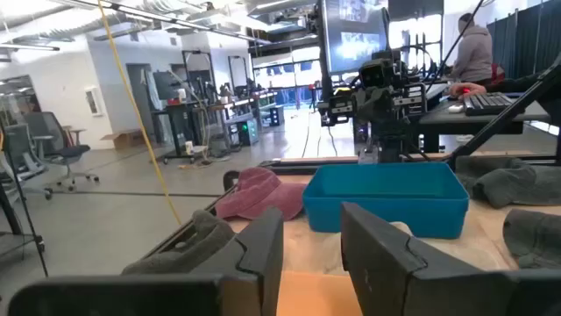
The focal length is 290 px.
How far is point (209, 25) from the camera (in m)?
5.005
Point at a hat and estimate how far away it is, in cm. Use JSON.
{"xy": [261, 192], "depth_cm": 57.3}
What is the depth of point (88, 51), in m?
5.092
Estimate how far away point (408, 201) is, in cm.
41.3
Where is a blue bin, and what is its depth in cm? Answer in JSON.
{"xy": [419, 202], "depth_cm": 40.9}
